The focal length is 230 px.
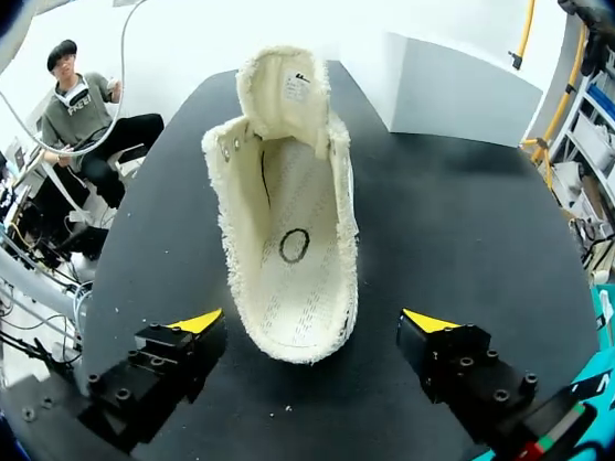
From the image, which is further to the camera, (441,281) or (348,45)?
(348,45)

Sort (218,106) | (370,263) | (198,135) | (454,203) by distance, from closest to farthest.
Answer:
(370,263), (454,203), (198,135), (218,106)

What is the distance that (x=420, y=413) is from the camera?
115mm

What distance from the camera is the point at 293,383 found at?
13.7 cm

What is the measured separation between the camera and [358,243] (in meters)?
0.20

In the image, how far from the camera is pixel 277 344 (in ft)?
0.37

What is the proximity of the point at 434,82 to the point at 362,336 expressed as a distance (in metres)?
0.29

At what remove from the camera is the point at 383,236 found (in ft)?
0.65

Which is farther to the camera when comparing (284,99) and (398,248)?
(398,248)

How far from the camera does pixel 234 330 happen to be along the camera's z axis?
0.16 metres

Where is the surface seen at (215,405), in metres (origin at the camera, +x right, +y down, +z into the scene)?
(-0.069, 0.128, 0.126)

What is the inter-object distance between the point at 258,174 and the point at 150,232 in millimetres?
140

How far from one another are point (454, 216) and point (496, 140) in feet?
0.78

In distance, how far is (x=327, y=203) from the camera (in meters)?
0.21

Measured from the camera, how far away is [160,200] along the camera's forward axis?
23.8cm

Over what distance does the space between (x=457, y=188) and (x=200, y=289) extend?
289 millimetres

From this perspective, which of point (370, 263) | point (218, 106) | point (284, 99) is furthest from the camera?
point (218, 106)

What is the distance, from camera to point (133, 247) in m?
0.20

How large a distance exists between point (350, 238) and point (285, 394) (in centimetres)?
11.7

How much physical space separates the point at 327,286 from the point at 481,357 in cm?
12.1

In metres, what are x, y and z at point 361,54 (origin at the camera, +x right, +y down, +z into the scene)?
(0.094, -0.319, 0.324)

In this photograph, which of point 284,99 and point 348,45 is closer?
point 284,99

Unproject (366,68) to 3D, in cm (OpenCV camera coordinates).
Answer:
(9.8, -28.0, 32.2)
